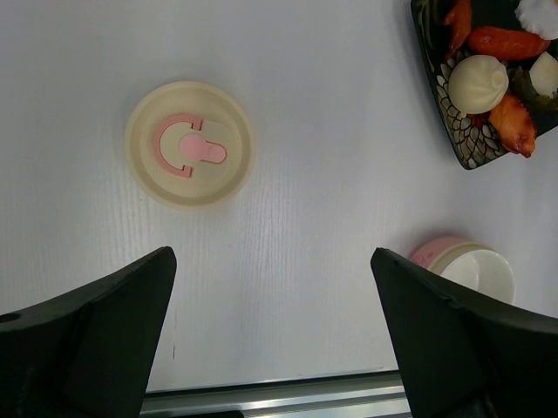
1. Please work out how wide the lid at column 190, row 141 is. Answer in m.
0.113 m
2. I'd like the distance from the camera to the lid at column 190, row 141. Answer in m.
0.302 m
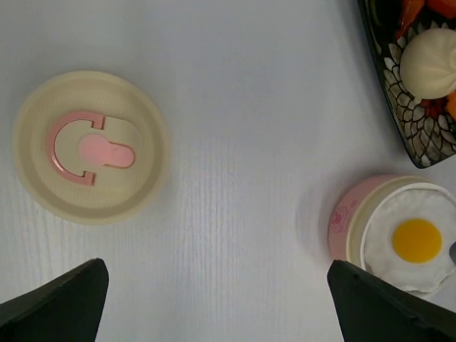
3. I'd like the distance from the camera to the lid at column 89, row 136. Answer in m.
0.286 m
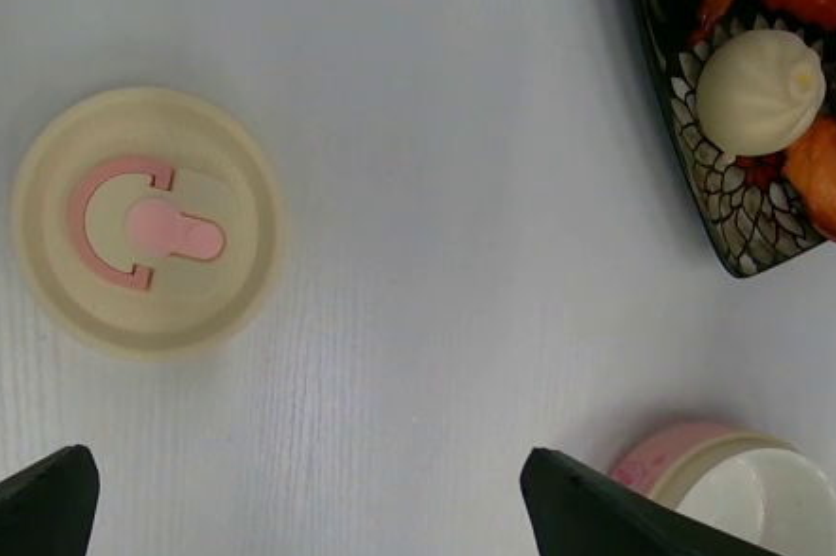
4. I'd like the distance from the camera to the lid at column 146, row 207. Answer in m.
0.309 m
